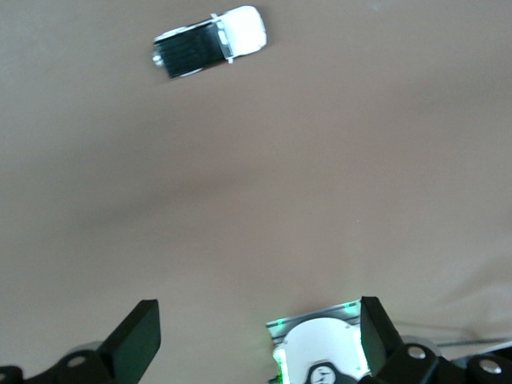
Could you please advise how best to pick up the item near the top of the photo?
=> Grip it gently by its two long sides so that it doesn't roll away or get scratched.
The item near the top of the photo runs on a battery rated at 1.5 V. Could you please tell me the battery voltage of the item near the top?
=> Its battery is rated at 1.5 V.
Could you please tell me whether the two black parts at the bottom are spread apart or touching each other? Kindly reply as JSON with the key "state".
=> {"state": "spread apart"}
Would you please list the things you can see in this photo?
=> Toy car, black gripper fingers, white object with green glow, plain beige surface
What three-part shift, in the hand's frame, reaches the little car near (210, 43)?
=> 3.1 inches to the left, then 7.9 inches up, then 10.2 inches forward.
